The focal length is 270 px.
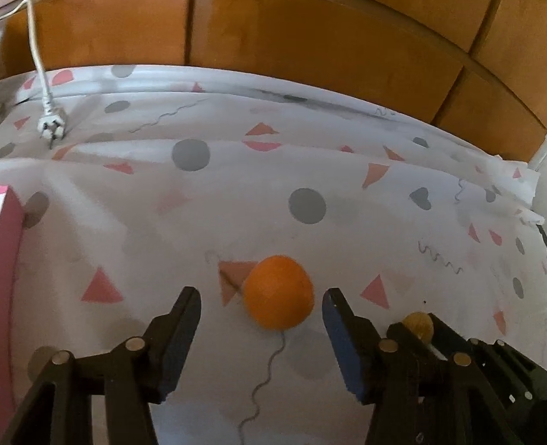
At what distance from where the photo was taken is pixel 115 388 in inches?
2.00

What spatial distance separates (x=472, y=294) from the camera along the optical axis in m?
0.198

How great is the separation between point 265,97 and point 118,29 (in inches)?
8.33

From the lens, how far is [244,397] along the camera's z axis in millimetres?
116

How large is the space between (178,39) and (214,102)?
0.348 ft

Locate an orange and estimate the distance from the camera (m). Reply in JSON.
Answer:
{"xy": [278, 292], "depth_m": 0.128}

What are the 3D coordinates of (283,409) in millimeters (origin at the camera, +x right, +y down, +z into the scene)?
(6, 99, 116)

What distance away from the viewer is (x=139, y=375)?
6.2cm

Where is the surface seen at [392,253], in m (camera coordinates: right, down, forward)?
(0.098, 0.025, 0.202)

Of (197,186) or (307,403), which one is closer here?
(307,403)

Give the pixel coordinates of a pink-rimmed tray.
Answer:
(1, 266)

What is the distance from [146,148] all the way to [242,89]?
0.155 metres

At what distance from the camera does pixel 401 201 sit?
0.240 m

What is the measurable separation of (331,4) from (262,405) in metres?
0.374

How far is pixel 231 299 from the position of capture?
149 mm

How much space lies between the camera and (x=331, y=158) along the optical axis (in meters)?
0.217

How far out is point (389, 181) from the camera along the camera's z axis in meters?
0.235

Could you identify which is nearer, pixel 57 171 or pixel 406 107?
pixel 57 171

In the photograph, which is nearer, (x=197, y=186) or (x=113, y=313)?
(x=113, y=313)
